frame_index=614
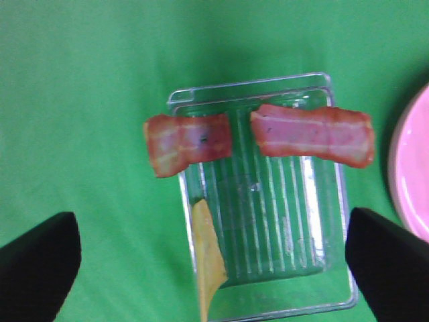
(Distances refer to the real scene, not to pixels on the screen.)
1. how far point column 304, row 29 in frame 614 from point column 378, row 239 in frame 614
That's roughly 254 millimeters.
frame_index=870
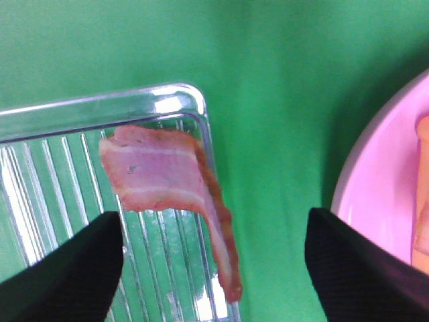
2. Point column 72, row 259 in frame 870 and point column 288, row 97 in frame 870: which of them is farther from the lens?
It would be point column 288, row 97 in frame 870.
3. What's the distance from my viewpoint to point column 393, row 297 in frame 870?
It's 68 millimeters away.
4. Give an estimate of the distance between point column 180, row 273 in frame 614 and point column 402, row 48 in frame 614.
About 304 millimeters.
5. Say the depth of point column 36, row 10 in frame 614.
Estimated at 299 millimeters.
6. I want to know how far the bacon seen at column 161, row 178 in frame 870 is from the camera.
Depth: 187 millimeters.
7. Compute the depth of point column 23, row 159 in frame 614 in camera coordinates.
Its depth is about 308 millimeters.
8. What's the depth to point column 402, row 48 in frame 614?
I'd say 318 millimeters.
